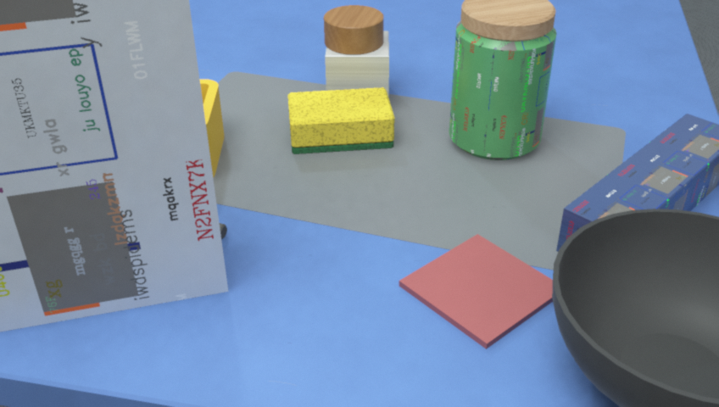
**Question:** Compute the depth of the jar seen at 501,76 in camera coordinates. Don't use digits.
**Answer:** Five hundred ninety-five millimetres.

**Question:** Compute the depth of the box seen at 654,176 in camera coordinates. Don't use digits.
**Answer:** Five hundred fifty-four millimetres.

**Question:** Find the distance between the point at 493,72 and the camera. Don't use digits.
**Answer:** Five hundred ninety-five millimetres.

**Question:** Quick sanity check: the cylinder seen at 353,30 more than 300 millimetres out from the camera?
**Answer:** Yes.

